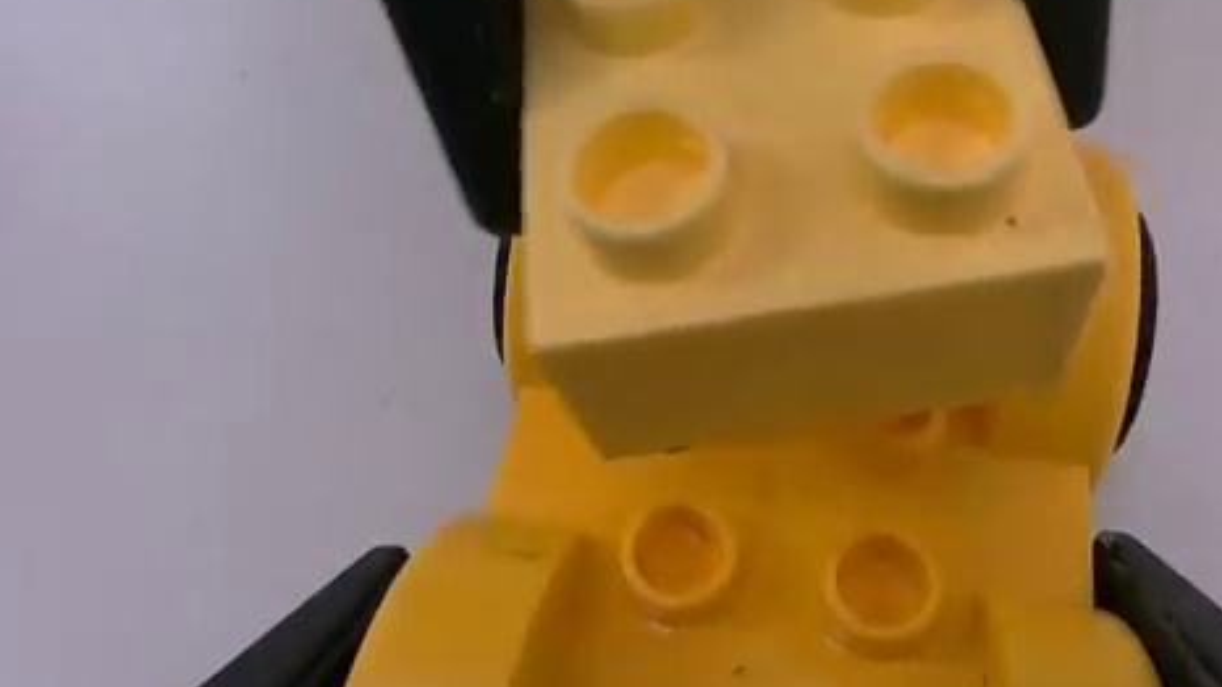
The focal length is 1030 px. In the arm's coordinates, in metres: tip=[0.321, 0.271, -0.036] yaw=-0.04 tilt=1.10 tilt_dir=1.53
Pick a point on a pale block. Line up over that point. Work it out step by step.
Pale block: pixel (811, 174)
Spot straight below the gripper: (742, 601)
Offset right in the image ≈ 0.004 m
Offset up in the image ≈ 0.008 m
Image right, in the arm's axes = (cos(yaw), sin(yaw)) = (cos(-0.04), sin(-0.04)) = (0.999, -0.040)
Image up, in the arm's axes = (-sin(yaw), cos(yaw)) = (0.040, 0.999)
Move = offset right * image right + offset up * image up = 0.004 * (0.999, -0.040) + 0.008 * (0.040, 0.999) = (0.004, 0.008) m
Goal = tip + move = (0.321, 0.271) + (0.004, 0.008) = (0.325, 0.279) m
Distance to move = sqrt(0.004^2 + 0.008^2) = 0.009 m
Lined up to begin with (within 0.02 m)? 0.009 < 0.02, so yes
